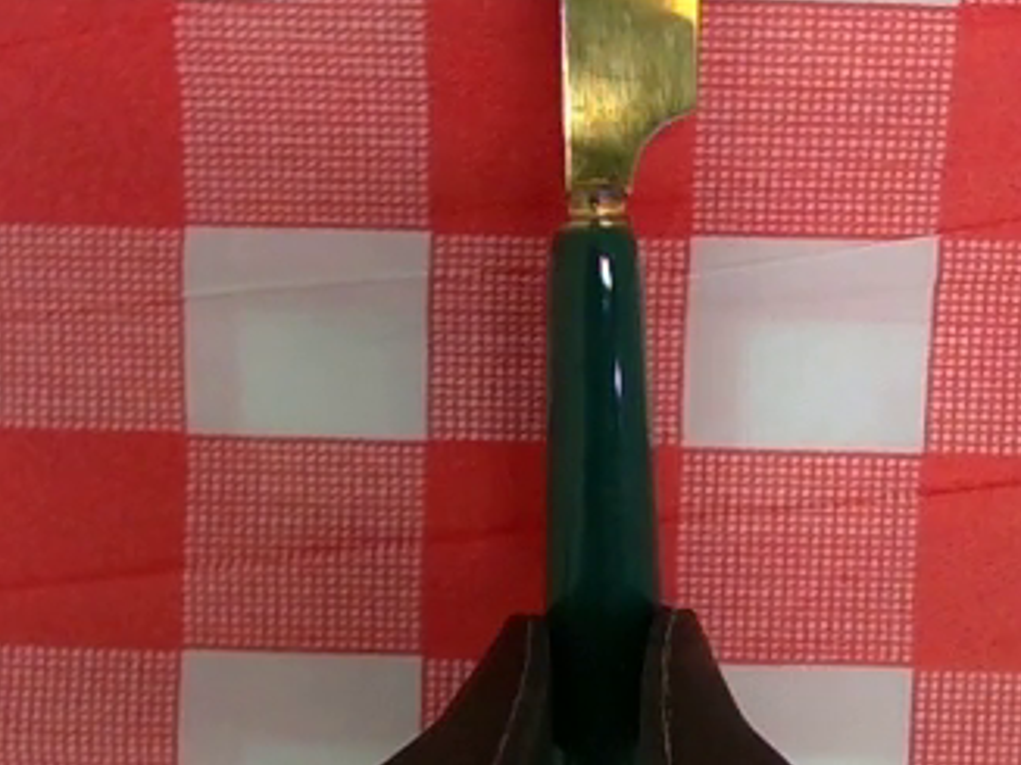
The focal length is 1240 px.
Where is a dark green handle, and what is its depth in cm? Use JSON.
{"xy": [601, 551], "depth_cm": 13.9}
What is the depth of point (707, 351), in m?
0.156
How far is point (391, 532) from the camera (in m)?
0.159
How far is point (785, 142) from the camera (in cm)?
15.2
